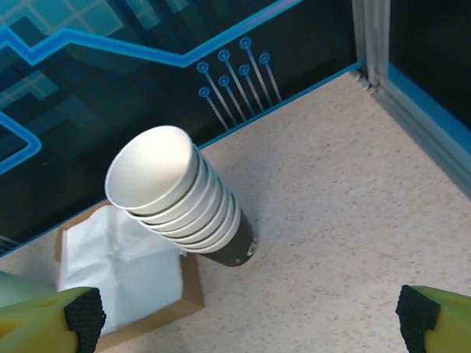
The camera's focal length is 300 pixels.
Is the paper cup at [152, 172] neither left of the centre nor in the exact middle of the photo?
no
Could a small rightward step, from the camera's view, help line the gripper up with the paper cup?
no
